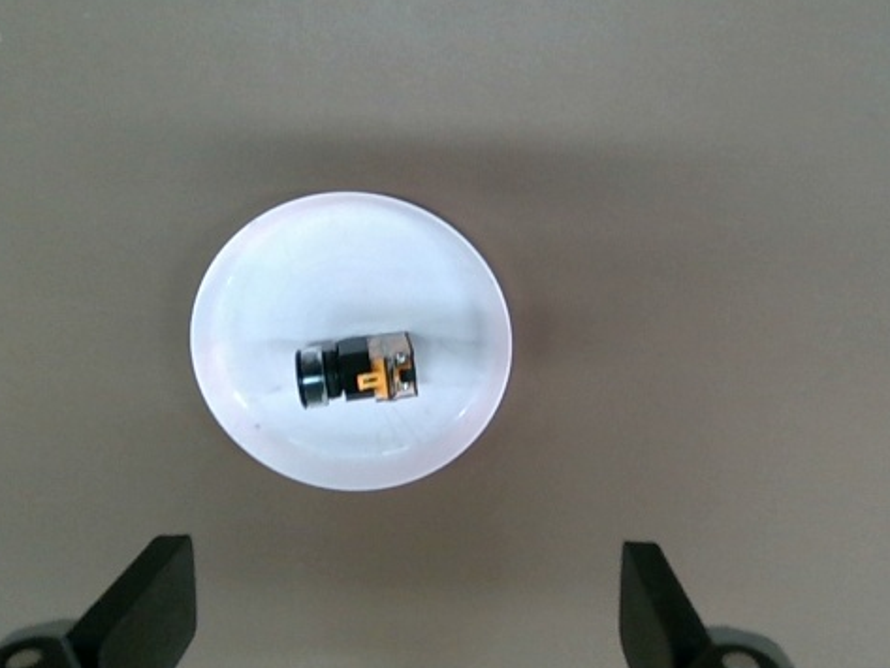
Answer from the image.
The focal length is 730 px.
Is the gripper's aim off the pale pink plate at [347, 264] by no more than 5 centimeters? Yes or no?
no
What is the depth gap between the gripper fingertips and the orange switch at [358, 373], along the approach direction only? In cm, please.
24.2
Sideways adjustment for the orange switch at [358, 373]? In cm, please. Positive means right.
-4.4
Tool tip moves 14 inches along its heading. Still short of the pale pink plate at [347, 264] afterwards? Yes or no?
no
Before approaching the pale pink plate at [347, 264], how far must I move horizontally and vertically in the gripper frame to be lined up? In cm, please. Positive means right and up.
-5.3, 4.7
